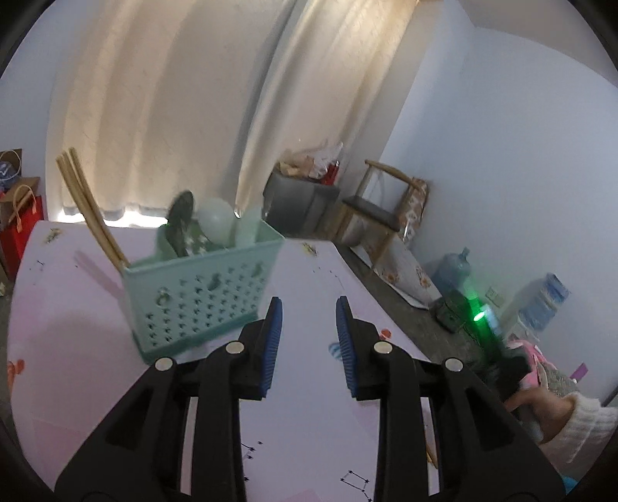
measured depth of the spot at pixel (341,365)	316 mm.
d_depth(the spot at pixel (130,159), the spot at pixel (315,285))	428 mm.
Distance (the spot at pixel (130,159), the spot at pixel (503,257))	2493 mm.
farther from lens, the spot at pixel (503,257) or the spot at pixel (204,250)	The spot at pixel (503,257).
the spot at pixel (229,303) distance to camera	247 mm.
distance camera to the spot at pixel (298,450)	186 mm.
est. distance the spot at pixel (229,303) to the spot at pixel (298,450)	184 mm.
